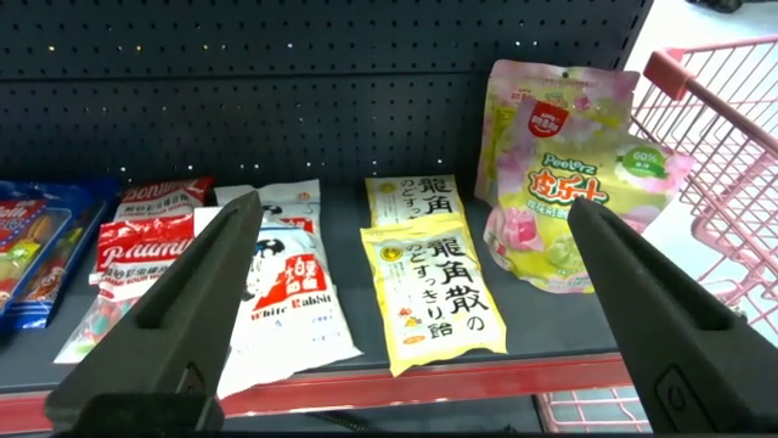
how wide would u say the yellow bag seen at 435,303 is approx. 4.1 inches
What's the depth to the yellow bag seen at 435,303? approx. 14.6 inches
